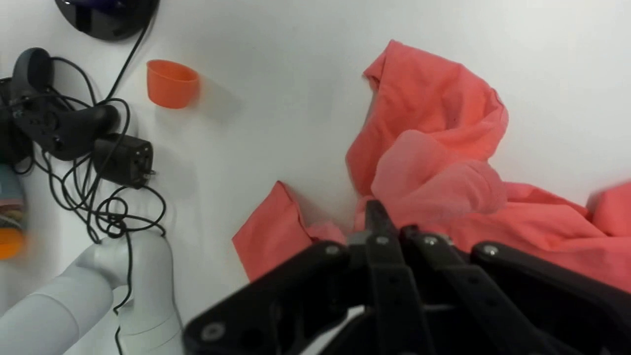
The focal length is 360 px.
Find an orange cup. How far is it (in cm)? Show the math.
Position in the image: (172, 86)
Edge pixels: (146, 84), (200, 84)
Size in pixels = 200 - 146 = 54 px
True size ≈ 6.2 cm
Depth = focal length · true size / size in pixels = 360 · 6.2 / 54 = 41.3 cm
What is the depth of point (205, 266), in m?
0.523
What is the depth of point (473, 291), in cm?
9.3
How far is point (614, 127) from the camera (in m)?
0.350
